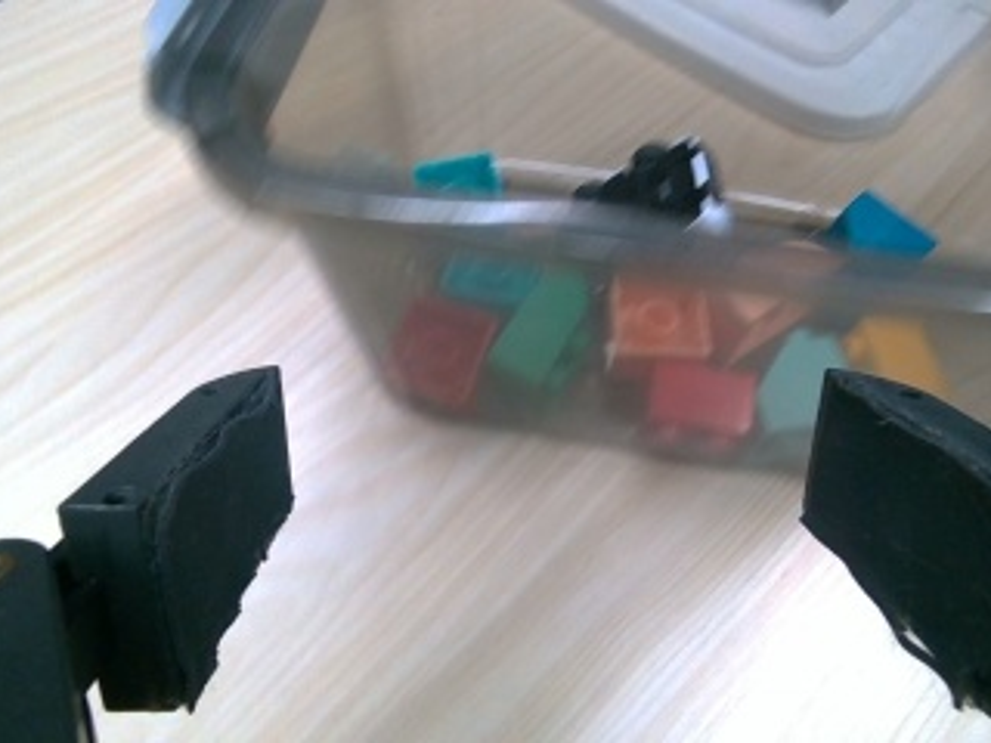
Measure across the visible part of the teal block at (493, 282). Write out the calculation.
Real span ~ 2.0 cm
Edge pixels: (444, 274), (530, 289)
Apparent span = sqrt((530 - 444)**2 + (289 - 274)**2) = 87 px
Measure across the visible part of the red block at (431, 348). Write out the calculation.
Real span ~ 2.5 cm
Edge pixels: (398, 338), (480, 364)
Apparent span = sqrt((480 - 398)**2 + (364 - 338)**2) = 86 px
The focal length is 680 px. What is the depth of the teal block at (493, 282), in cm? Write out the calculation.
Distance from the camera = focal length * real span / apparent span = 680 * 2.0 / 87 = 15.6 cm
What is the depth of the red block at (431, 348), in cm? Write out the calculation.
Distance from the camera = focal length * real span / apparent span = 680 * 2.5 / 86 = 19.8 cm
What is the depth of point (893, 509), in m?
0.081
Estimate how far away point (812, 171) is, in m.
0.303
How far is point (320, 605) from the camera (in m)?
0.213
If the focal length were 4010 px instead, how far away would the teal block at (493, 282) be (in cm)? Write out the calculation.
Distance from the camera = focal length * real span / apparent span = 4010 * 2.0 / 87 = 92.2 cm
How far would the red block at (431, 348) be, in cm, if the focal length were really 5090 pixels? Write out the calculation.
Distance from the camera = focal length * real span / apparent span = 5090 * 2.5 / 86 = 148.0 cm
